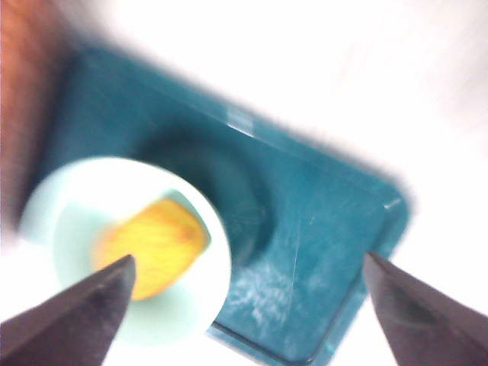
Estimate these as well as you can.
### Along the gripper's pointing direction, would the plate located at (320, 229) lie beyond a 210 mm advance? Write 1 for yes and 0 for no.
0

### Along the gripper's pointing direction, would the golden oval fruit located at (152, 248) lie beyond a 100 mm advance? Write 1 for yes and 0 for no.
0

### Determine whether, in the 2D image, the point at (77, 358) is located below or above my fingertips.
Below.

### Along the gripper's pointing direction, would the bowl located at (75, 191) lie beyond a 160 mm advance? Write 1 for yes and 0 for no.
0

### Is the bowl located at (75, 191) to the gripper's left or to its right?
Left.

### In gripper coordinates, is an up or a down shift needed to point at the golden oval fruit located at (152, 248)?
Down.

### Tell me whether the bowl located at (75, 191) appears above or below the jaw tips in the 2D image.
Above.

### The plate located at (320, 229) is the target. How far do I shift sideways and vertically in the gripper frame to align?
Right: 48 mm, down: 44 mm.

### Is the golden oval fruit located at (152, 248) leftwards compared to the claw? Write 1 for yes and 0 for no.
1

